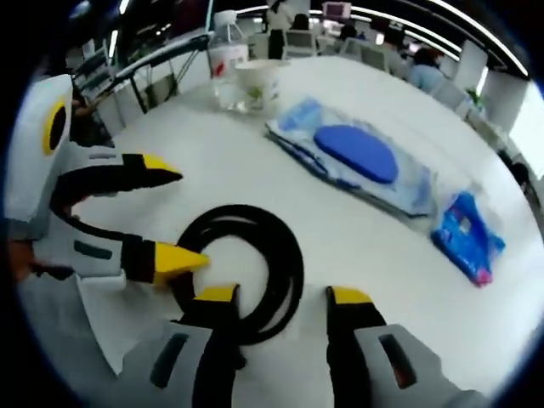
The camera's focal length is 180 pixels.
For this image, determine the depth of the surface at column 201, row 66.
1240 millimetres
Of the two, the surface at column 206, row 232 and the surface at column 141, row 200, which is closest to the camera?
the surface at column 206, row 232
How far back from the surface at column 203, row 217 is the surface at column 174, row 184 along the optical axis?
29 millimetres
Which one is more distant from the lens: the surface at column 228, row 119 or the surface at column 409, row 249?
the surface at column 228, row 119
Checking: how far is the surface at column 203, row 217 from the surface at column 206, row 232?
15 millimetres
